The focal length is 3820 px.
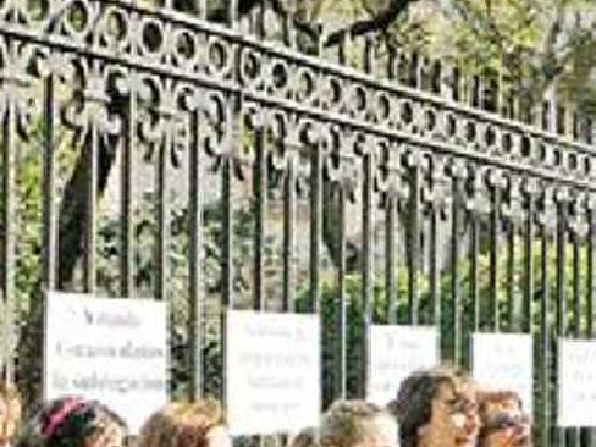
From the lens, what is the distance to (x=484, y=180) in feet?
44.3

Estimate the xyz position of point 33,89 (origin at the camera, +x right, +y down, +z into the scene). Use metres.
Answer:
(-0.72, -0.37, 10.44)

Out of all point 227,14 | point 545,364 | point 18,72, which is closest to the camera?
point 18,72

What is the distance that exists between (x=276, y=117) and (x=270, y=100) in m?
0.15

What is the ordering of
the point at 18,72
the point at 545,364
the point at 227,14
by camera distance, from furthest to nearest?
1. the point at 545,364
2. the point at 227,14
3. the point at 18,72

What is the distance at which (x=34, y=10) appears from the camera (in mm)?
9662

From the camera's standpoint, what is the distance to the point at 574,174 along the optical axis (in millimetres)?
14719

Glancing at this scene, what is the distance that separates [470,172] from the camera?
1336 centimetres

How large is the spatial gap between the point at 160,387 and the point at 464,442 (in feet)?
3.60

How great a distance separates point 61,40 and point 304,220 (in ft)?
48.4

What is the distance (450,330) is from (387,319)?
1661 mm

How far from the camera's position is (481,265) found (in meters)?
14.9

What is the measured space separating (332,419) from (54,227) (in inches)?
33.5

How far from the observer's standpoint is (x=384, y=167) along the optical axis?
40.8 ft

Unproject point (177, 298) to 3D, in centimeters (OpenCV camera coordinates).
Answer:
(-56, 35, 1778)

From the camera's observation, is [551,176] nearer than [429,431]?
No

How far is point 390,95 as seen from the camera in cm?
1253

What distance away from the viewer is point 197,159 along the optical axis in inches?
421

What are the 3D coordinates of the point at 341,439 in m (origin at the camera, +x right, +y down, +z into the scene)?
(0.11, 0.54, 9.54)

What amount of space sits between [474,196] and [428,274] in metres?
0.60

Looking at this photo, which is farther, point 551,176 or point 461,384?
point 551,176

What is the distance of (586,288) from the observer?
15.1 metres

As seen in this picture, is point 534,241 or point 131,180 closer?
point 131,180
